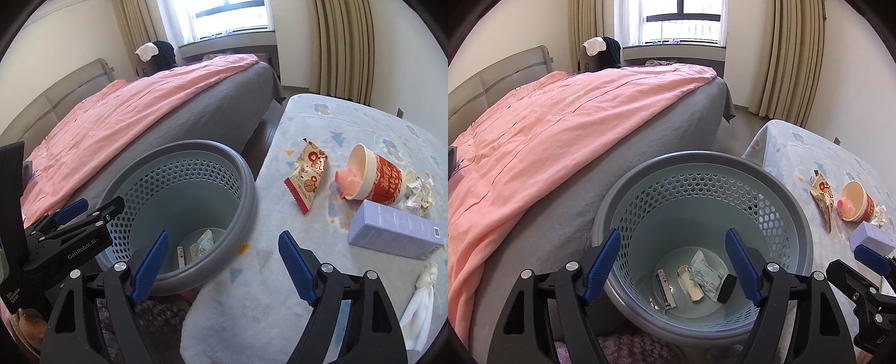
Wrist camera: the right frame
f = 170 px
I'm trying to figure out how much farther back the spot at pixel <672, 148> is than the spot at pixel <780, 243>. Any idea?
0.130 m

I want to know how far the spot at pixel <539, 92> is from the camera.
0.776 m

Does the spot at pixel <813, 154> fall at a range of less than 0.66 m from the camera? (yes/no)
yes

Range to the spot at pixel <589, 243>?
0.176 m

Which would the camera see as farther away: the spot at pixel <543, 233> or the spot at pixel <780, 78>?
the spot at pixel <780, 78>

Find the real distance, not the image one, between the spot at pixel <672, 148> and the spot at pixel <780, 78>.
1.774 m

